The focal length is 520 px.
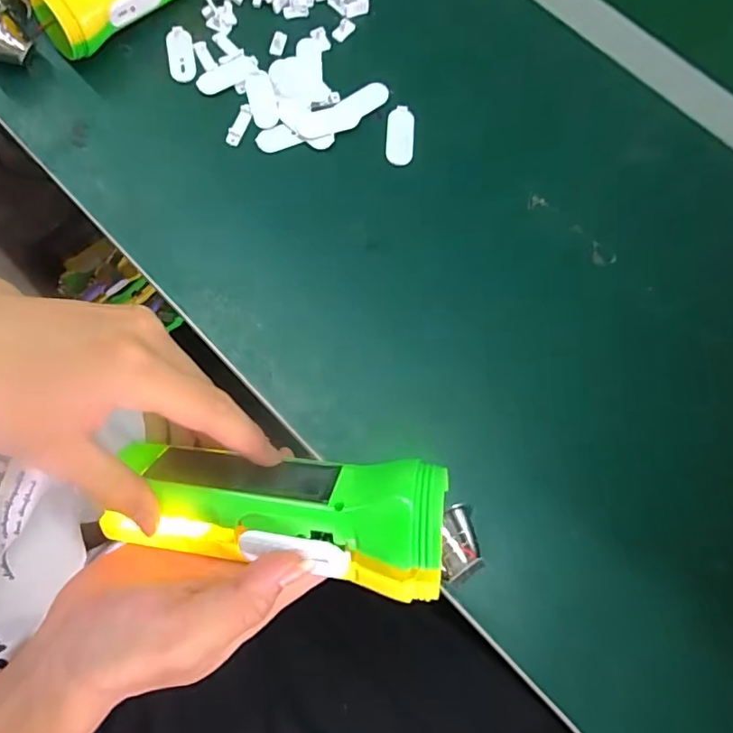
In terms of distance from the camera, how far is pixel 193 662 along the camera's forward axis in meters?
0.200

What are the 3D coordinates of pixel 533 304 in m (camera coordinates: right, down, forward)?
(0.115, -0.046, 0.395)

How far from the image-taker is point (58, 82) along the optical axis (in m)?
0.364

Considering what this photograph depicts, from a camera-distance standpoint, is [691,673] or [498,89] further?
[498,89]

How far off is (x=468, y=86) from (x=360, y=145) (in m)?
0.101

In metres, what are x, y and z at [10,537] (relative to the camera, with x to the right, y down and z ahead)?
(-0.210, 0.100, 0.285)

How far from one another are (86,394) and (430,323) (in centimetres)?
25.1

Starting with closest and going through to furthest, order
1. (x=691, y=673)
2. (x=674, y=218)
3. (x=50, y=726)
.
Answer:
1. (x=50, y=726)
2. (x=691, y=673)
3. (x=674, y=218)

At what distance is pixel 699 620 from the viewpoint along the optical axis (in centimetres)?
36.8

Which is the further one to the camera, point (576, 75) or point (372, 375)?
point (576, 75)

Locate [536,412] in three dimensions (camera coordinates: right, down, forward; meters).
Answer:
(0.113, 0.029, 0.387)

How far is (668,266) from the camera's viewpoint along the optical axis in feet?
1.340

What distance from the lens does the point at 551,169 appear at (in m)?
0.403

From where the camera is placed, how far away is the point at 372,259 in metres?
0.381

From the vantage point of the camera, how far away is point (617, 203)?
0.407m

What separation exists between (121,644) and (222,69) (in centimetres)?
39.1

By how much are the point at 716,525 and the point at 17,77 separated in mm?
592

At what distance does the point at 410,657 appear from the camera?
0.359m

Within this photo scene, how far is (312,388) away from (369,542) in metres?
0.181

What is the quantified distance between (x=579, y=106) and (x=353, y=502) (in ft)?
1.169

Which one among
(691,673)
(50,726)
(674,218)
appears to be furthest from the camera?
(674,218)

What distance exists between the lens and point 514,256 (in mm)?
397

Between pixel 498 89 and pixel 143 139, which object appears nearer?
pixel 143 139
